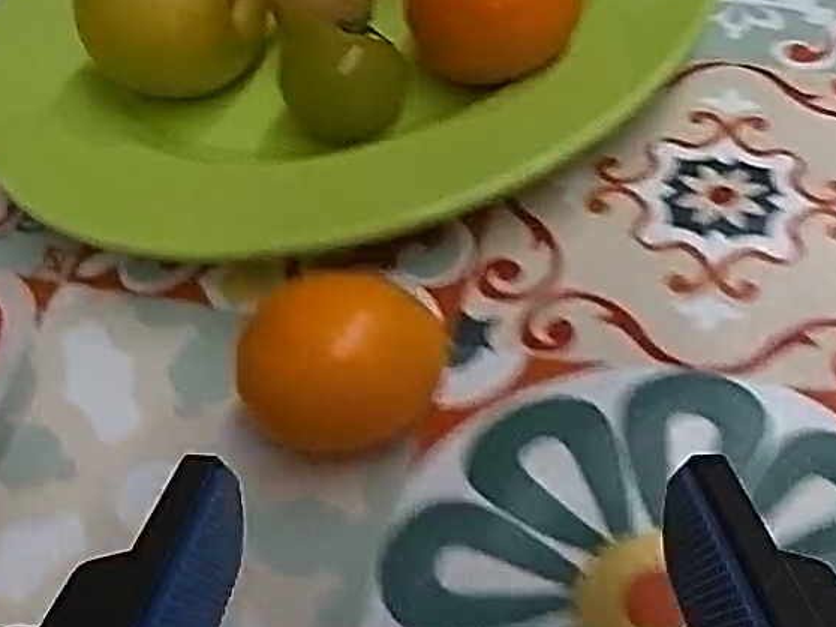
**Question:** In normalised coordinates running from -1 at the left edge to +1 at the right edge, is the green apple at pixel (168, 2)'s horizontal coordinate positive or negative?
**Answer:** Negative.

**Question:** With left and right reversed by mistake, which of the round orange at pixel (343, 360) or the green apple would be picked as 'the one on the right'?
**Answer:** The green apple.

